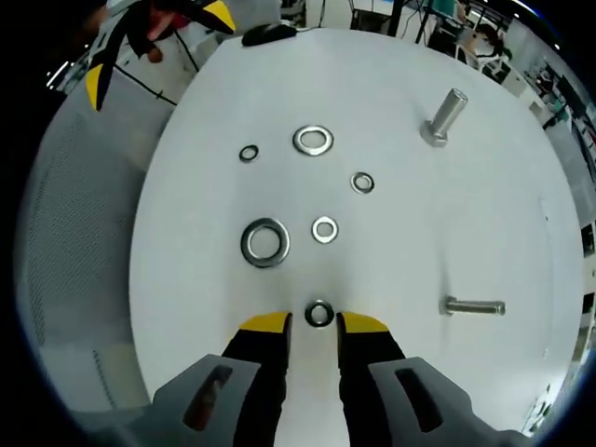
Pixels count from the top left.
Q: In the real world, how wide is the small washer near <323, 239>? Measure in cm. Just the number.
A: 1.7
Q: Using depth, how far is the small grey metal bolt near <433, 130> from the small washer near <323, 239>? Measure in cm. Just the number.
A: 15.4
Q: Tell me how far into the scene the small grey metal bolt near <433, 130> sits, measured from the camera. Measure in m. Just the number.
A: 0.148
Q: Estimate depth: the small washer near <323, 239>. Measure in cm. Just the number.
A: 13.4
